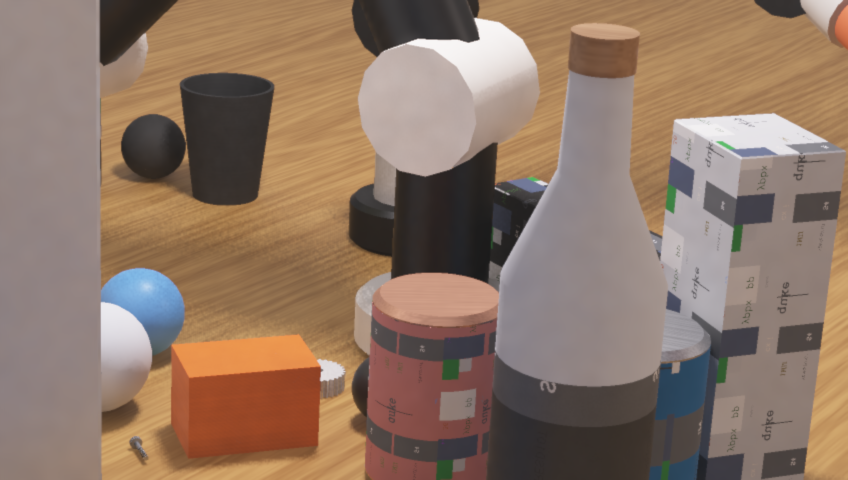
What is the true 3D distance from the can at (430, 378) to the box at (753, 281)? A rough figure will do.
179 millimeters
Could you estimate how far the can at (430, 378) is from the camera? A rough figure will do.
1032 millimeters
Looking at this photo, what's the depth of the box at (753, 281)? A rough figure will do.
1016 millimeters
